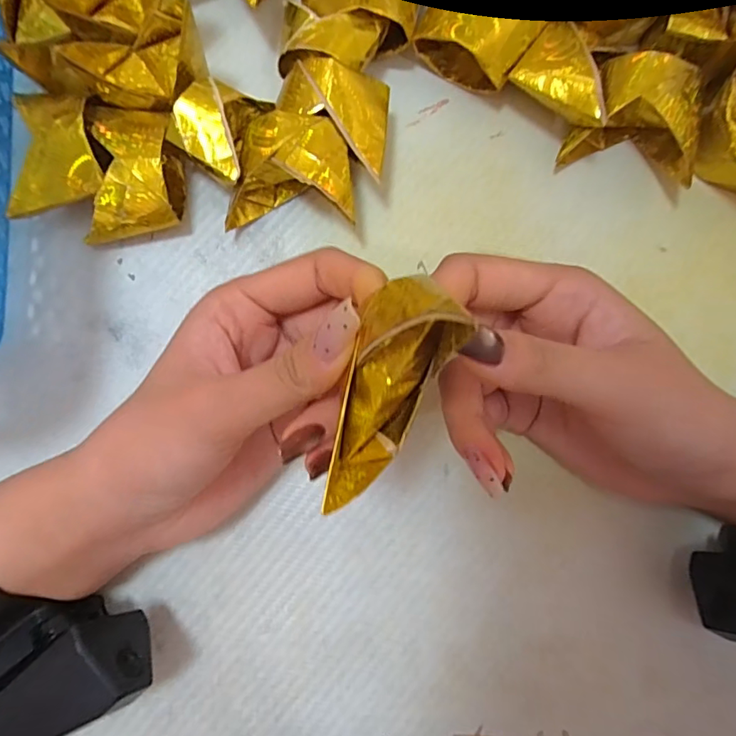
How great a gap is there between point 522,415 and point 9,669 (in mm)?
211

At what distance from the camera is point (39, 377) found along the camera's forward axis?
0.225m

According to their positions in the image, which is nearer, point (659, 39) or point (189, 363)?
point (189, 363)

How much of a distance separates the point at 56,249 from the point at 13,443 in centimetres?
9.1

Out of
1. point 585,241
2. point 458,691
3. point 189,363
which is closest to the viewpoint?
point 189,363

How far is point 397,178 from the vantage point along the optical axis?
0.235 meters

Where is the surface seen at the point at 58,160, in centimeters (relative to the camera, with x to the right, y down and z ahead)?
(-13.1, -8.8, 20.9)

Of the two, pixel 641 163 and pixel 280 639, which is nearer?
pixel 280 639

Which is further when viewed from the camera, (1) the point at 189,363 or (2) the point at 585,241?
(2) the point at 585,241

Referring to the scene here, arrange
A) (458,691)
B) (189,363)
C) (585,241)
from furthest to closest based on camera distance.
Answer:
(585,241) → (458,691) → (189,363)

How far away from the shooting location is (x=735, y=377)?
222 millimetres

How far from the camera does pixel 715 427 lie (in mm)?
151

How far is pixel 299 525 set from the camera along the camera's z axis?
0.219m

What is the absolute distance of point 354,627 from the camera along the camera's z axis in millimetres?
214

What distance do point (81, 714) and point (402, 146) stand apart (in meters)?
0.260

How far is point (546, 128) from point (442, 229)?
2.87 inches

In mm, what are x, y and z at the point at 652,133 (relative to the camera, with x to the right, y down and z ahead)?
(135, -111, 234)

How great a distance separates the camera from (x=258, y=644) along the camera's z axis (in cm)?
21.3

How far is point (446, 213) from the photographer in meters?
0.233

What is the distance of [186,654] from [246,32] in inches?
11.54

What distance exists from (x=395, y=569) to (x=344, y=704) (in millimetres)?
60

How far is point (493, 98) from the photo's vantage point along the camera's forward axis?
240 millimetres

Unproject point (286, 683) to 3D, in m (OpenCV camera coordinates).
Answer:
(-0.035, 0.136, 0.211)
